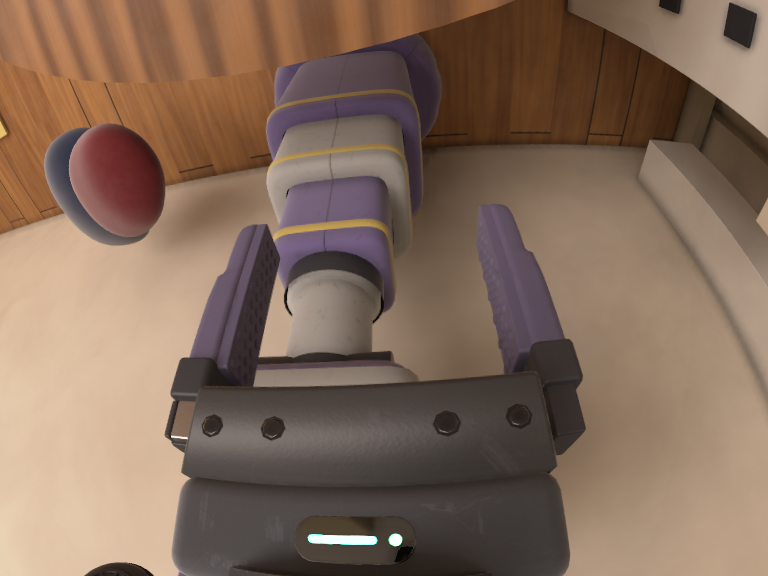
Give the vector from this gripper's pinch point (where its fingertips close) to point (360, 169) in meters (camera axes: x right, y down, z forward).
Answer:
(-0.028, -0.138, 0.372)

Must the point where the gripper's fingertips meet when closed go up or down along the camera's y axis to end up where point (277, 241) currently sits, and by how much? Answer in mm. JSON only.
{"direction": "up", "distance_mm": 36}

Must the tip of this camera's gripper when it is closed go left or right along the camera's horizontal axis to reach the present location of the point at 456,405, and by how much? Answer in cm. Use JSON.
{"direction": "right", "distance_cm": 1.6}

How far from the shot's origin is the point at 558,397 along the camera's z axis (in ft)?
0.248

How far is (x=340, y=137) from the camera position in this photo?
0.536 m

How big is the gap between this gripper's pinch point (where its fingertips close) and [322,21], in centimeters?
24.7

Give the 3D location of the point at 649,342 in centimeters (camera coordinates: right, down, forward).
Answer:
(52.5, 10.8, 64.4)

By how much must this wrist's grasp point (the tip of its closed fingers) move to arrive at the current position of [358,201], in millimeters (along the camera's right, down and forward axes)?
(-28, -88, 344)

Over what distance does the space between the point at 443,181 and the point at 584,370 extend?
635 millimetres

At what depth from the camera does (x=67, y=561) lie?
435mm

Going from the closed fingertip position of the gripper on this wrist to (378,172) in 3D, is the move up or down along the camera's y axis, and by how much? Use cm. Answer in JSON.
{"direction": "up", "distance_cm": 13.5}

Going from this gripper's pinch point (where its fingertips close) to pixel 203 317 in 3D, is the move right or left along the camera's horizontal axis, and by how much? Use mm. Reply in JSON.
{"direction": "left", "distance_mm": 46}

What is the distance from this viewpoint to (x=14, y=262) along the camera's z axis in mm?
1106

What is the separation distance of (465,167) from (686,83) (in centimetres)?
86.9

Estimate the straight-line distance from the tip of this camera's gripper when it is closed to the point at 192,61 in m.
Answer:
0.293

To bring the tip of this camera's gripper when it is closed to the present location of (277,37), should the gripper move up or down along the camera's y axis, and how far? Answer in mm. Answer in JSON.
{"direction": "up", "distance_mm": 192}

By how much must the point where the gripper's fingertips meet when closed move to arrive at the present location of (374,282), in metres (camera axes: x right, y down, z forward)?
(-0.007, 0.013, 0.310)

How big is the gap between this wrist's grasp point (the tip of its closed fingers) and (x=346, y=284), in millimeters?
300

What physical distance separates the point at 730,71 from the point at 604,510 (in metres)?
0.693

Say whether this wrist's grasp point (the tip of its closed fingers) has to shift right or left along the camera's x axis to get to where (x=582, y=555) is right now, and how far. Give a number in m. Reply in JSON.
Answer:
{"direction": "right", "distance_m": 0.295}
